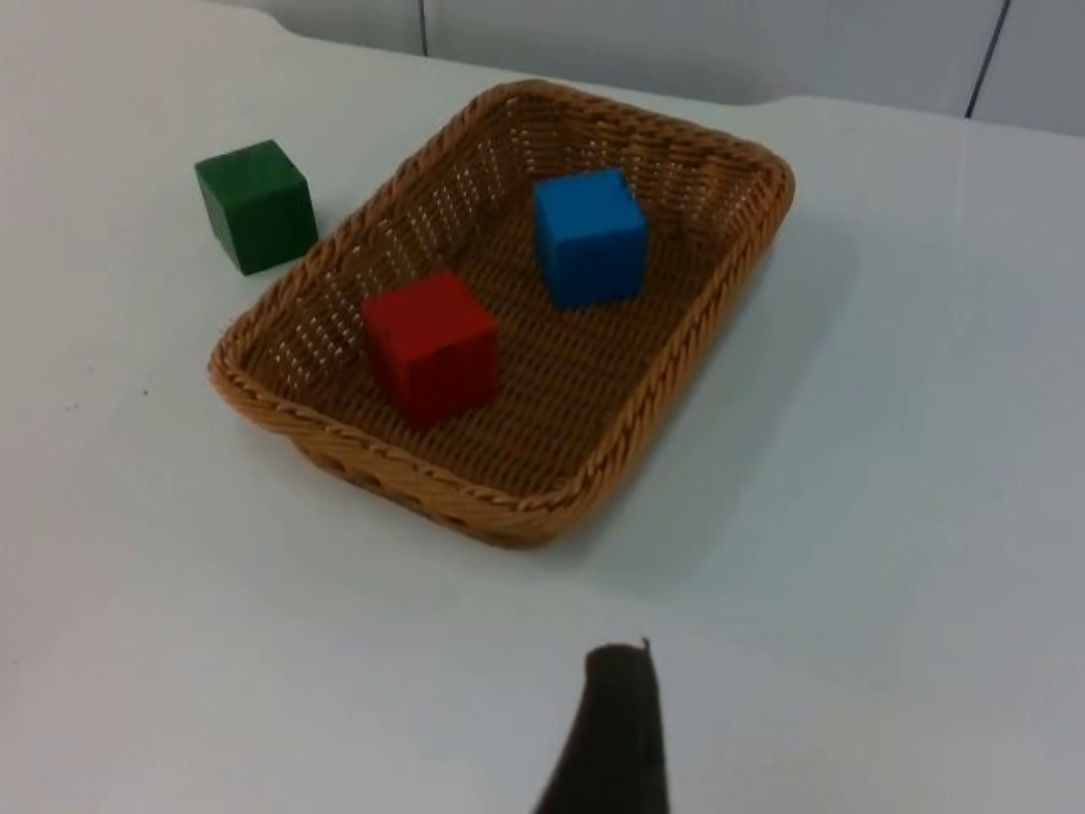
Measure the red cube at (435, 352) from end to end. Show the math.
True size ~ 6.6 cm
Edge pixels: (408, 285), (460, 411)
Size in pixels = sqrt((460 - 408)**2 + (411 - 285)**2) = 136 px
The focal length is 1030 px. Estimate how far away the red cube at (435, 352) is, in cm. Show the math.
Depth = focal length * true size / size in pixels = 1030 * 6.6 / 136 = 50.0 cm
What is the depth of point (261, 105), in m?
0.721
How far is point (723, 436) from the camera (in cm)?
52.0
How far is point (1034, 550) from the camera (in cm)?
47.5
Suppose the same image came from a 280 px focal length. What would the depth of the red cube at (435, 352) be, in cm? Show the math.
Depth = focal length * true size / size in pixels = 280 * 6.6 / 136 = 13.6 cm
